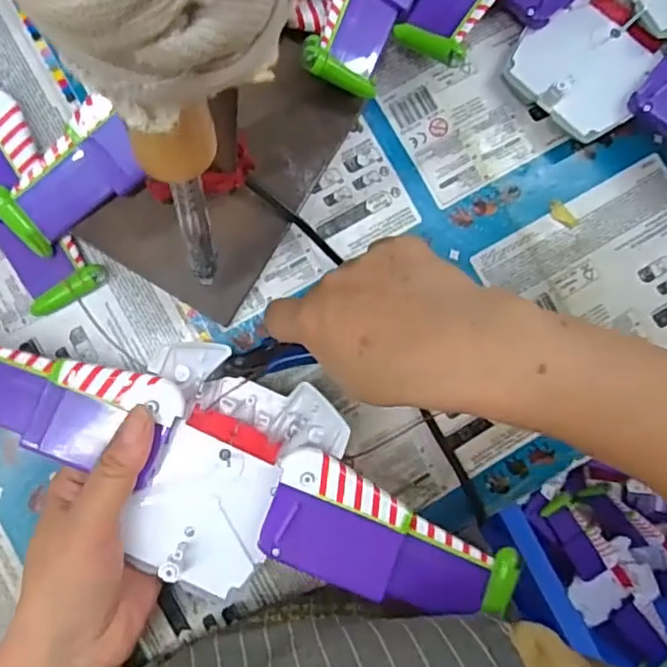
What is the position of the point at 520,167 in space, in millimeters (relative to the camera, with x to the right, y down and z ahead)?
(111, -99, 367)

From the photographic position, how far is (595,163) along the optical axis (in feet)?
1.227

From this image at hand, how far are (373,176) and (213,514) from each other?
207mm

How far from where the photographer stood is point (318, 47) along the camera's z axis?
1.038 ft

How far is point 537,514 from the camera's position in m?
0.755

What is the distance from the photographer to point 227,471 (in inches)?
12.23

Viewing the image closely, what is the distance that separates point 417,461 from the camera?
0.361 m

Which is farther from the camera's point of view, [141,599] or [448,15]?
[448,15]

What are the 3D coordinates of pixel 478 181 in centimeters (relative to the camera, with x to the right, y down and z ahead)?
(8.5, -9.0, 36.4)

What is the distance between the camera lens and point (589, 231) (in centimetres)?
37.0

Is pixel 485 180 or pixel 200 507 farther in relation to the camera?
pixel 485 180

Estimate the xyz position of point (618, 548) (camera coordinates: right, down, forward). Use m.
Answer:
(0.344, 0.259, 0.786)

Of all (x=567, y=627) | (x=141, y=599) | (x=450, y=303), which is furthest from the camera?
(x=567, y=627)

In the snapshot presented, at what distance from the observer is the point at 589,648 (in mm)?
557

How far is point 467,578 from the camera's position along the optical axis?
304mm

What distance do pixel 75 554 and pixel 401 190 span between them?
25.3 centimetres

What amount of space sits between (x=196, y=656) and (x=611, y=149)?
0.357 meters

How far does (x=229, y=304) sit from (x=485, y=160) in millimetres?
173

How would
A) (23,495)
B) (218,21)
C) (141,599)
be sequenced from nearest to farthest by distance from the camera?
(218,21) → (141,599) → (23,495)

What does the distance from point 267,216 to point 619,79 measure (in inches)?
8.55

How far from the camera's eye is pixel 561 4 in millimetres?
347

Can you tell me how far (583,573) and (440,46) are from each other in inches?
26.47

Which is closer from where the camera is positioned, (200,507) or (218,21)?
(218,21)
